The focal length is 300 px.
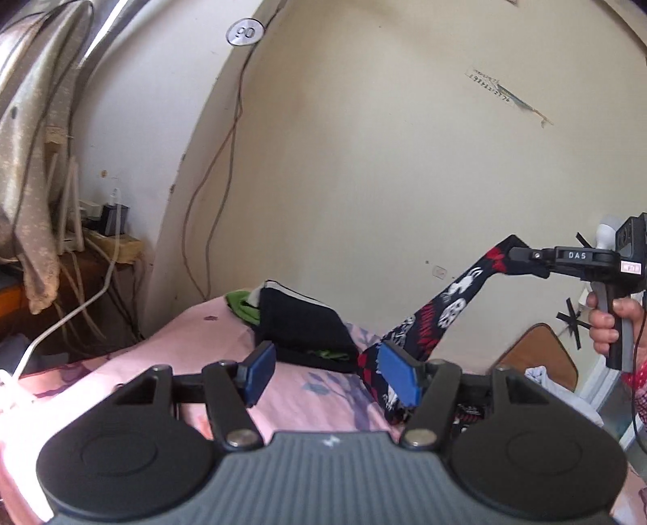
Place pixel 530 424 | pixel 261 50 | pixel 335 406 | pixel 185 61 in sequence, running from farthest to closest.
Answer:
1. pixel 261 50
2. pixel 185 61
3. pixel 335 406
4. pixel 530 424

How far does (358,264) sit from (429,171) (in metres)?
0.268

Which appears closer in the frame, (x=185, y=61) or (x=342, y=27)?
(x=185, y=61)

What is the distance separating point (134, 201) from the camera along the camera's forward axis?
1.636ft

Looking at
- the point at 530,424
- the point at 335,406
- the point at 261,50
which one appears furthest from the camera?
the point at 261,50

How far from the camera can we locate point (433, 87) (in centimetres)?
58.1

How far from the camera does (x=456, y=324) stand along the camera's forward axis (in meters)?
0.699

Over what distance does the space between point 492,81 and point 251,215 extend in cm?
69.7

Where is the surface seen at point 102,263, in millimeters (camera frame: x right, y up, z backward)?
(-394, 25, -410)

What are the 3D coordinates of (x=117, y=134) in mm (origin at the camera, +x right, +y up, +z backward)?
(-452, 303, -464)

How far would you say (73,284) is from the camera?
0.328m

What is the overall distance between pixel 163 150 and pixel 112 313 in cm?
33.9

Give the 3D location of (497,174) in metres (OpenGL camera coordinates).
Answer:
(0.404, 0.250, -0.621)

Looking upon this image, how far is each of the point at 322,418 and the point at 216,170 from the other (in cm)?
55.8

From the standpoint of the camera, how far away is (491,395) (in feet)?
0.245

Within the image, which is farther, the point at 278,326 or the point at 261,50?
the point at 261,50

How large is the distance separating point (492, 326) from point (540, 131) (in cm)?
54.4

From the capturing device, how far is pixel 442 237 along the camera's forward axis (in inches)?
25.93

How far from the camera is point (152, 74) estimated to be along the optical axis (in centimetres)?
43.7

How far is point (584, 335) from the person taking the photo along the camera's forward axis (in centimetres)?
69.7

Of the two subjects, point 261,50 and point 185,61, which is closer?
point 185,61

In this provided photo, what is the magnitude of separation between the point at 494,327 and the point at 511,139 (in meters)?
0.489

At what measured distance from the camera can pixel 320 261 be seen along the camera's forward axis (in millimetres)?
677
